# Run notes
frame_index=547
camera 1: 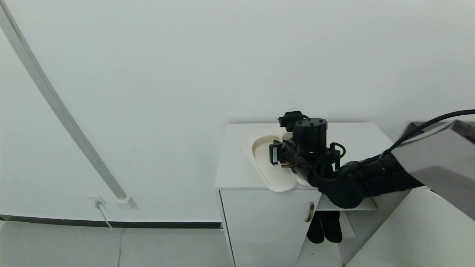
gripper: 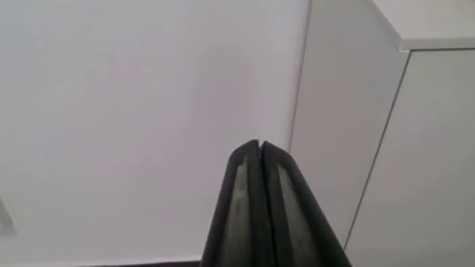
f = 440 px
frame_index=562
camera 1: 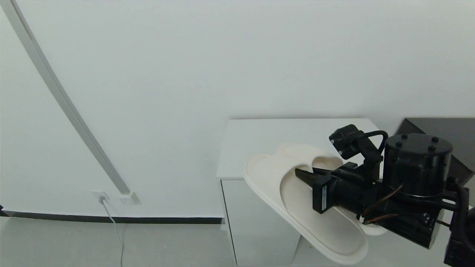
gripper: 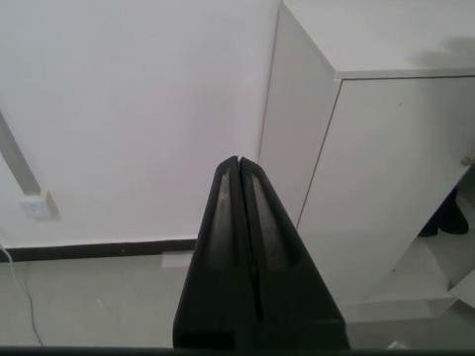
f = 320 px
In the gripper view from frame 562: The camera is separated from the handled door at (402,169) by 0.53 meters.
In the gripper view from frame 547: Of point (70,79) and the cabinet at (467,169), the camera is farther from point (70,79).
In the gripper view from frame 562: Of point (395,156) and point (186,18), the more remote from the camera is point (186,18).
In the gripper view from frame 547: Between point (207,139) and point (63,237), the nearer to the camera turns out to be point (207,139).
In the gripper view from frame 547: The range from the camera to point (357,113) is 0.49 meters.
